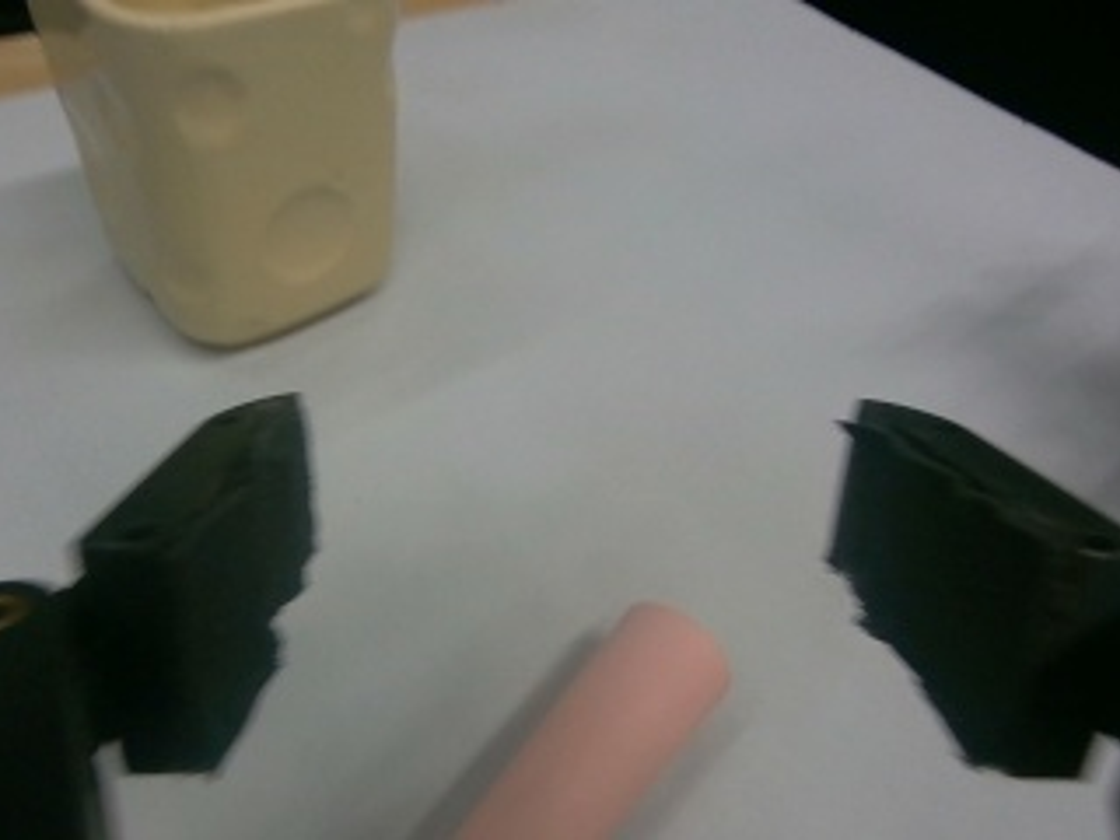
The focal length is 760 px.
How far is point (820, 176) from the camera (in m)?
0.374
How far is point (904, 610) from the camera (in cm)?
8.4
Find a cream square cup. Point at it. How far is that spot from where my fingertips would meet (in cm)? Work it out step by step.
Where the fingertips would meet: pixel (568, 471), depth ≈ 11.4 cm
Cream square cup: pixel (229, 96), depth ≈ 18.7 cm
Forward = object depth - fingertip depth = 18.7 - 11.4 = 7.3 cm
Right of the fingertips ≈ -7.8 cm
Down from the fingertips ≈ -8.8 cm
Total distance = sqrt(forward^2 + right^2 + down^2) = sqrt(7.3^2 + (-7.8)^2 + (-8.8)^2) = 13.8 cm
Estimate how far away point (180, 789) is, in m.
0.171
